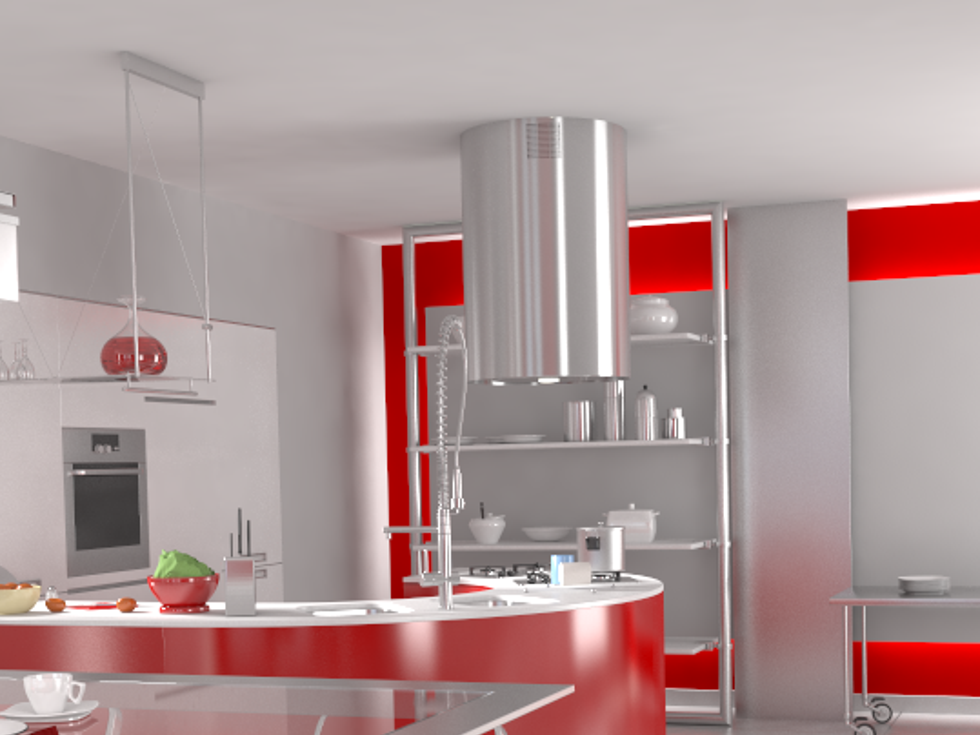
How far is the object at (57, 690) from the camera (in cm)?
214.0
